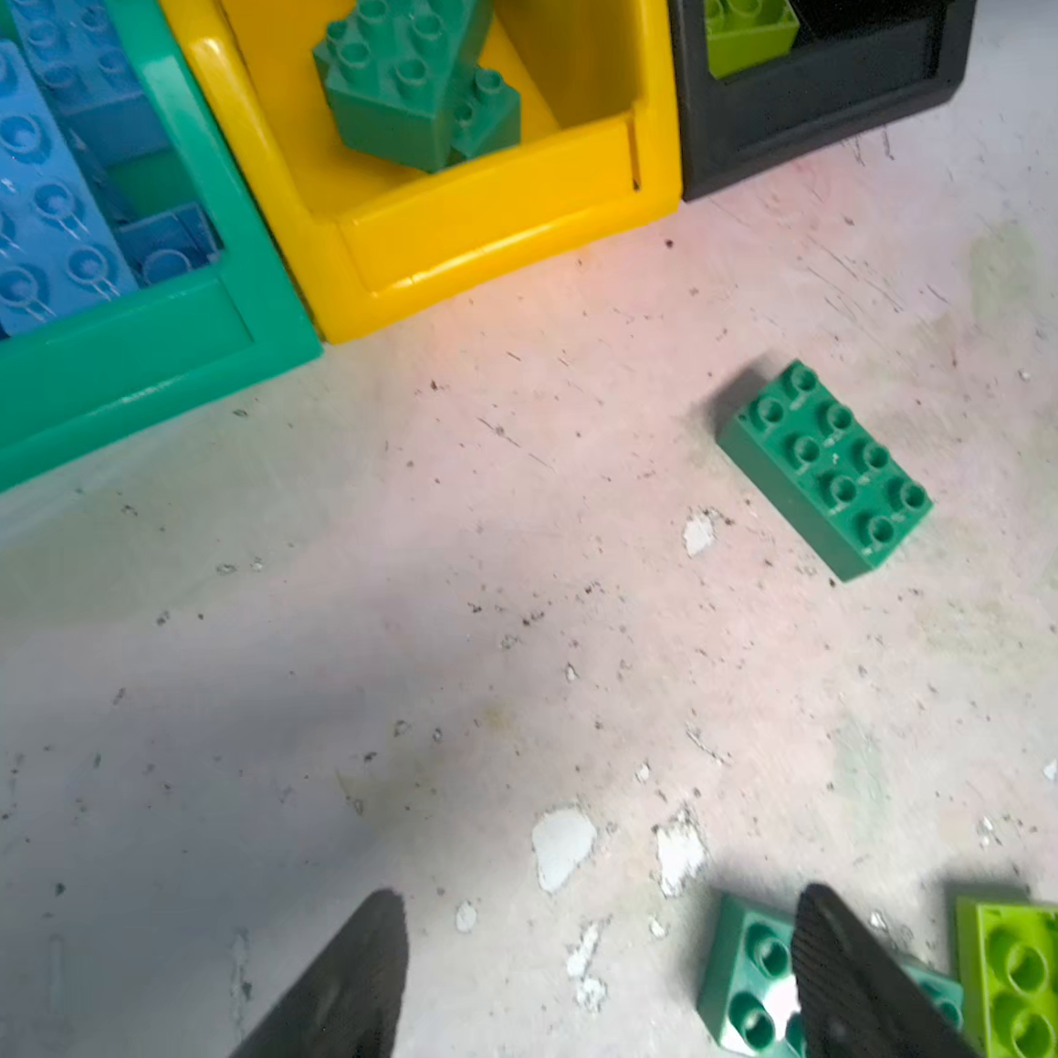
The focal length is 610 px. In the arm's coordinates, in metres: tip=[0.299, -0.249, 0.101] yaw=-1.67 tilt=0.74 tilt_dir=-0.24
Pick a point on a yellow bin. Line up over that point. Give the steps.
Yellow bin: at (391, 238)
Going straight down, the gripper lands at: (550, 832)
Error right in the image ≈ -0.050 m
Error up in the image ≈ 0.150 m
Image right, in the arm's axes = (cos(yaw), sin(yaw)) = (cos(-1.67), sin(-1.67)) = (-0.099, -0.995)
Image up, in the arm's axes = (-sin(yaw), cos(yaw)) = (0.995, -0.099)
Move = error right × image right + error up × image up = -0.050 × (-0.099, -0.995) + 0.150 × (0.995, -0.099) = (0.154, 0.035) m
Goal = tip + move = (0.299, -0.249) + (0.154, 0.035) = (0.453, -0.214) m
Distance to move = √(0.154² + 0.035²) = 0.158 m
Lined up to begin with (within 0.02 m)? 0.158 ≥ 0.02, so no
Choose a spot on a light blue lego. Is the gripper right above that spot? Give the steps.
Light blue lego: at (68, 33)
Going straight down, the gripper lands at: (550, 832)
Error right in the image ≈ -0.159 m
Error up in the image ≈ 0.228 m
Image right, in the arm's axes = (cos(yaw), sin(yaw)) = (cos(-1.67), sin(-1.67)) = (-0.099, -0.995)
Image up, in the arm's axes = (-sin(yaw), cos(yaw)) = (0.995, -0.099)
Move = error right × image right + error up × image up = -0.159 × (-0.099, -0.995) + 0.228 × (0.995, -0.099) = (0.243, 0.136) m
Goal = tip + move = (0.299, -0.249) + (0.243, 0.136) = (0.542, -0.113) m
Distance to move = √(0.243² + 0.136²) = 0.278 m
Lined up (within 0.02 m)? 0.278 ≥ 0.02, so no
